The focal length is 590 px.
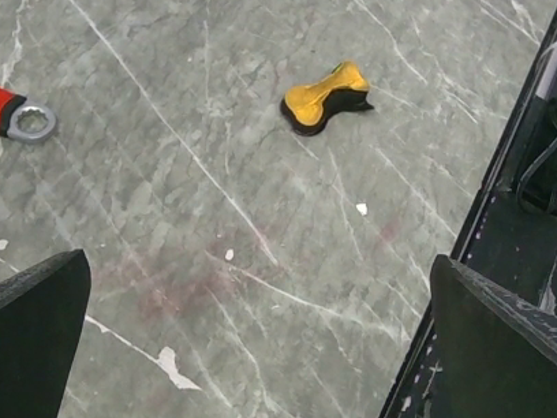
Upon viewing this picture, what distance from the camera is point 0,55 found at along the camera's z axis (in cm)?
43.6

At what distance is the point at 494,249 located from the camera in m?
0.441

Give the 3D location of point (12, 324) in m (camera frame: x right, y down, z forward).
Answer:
(-0.049, 0.021, 0.108)

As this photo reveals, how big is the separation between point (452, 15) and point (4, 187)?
42.9 cm

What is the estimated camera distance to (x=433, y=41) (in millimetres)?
543

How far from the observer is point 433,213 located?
1.468 ft

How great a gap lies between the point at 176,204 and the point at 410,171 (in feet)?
0.605

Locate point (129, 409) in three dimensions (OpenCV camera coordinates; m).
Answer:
(-0.085, 0.114, 0.338)

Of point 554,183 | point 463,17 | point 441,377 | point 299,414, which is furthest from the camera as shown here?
point 463,17

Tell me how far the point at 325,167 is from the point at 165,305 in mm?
160

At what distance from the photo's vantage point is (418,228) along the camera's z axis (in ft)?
1.437

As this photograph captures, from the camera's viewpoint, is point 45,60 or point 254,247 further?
point 45,60

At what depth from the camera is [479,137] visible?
496 millimetres

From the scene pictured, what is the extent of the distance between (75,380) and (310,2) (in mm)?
376

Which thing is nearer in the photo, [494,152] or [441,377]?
[441,377]

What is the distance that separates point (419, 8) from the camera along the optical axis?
1.841 feet

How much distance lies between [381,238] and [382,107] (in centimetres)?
12.3

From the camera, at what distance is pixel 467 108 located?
0.510 m

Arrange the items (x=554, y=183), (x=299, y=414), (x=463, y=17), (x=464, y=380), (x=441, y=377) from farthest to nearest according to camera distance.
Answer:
(x=463, y=17) > (x=554, y=183) > (x=441, y=377) > (x=299, y=414) > (x=464, y=380)

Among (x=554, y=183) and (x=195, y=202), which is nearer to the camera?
(x=195, y=202)

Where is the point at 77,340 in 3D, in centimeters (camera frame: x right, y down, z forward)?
(-4.8, 3.1, 14.0)

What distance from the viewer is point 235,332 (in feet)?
1.222

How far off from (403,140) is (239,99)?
13.6cm
